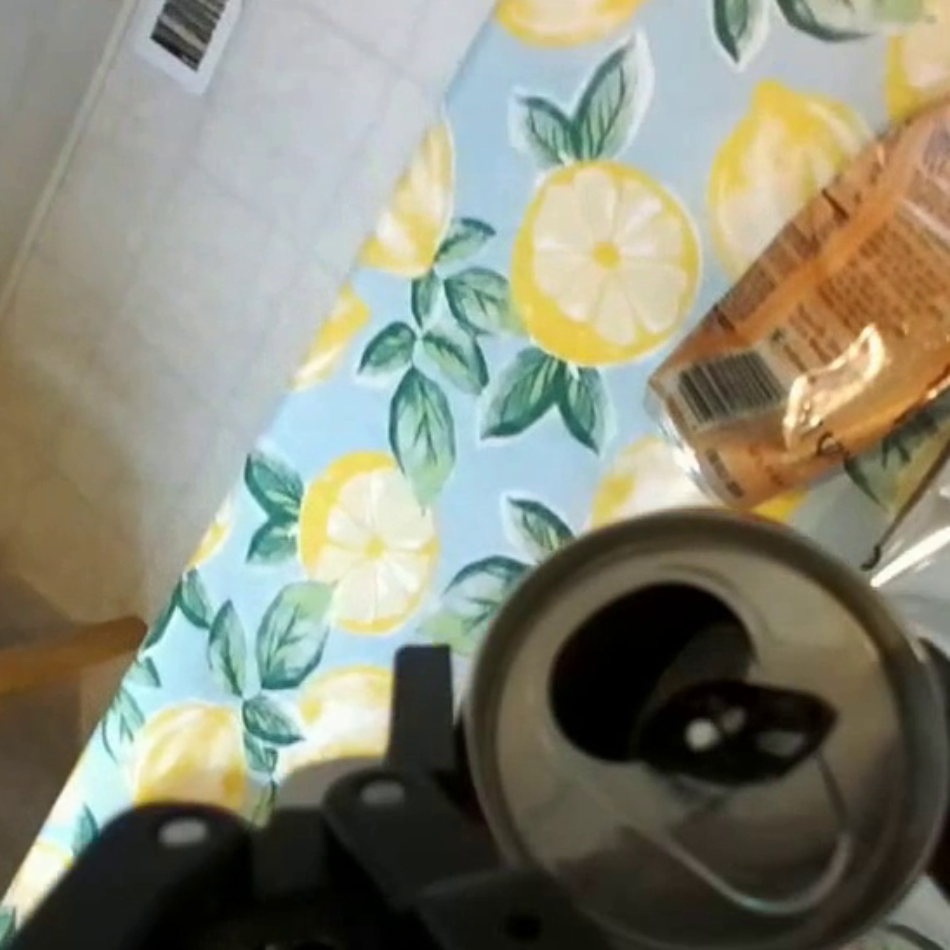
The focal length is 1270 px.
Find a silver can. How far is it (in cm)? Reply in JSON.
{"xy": [705, 718], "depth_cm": 13.8}
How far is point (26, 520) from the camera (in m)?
1.712
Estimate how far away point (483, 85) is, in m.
0.492
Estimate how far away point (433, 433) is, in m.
0.520
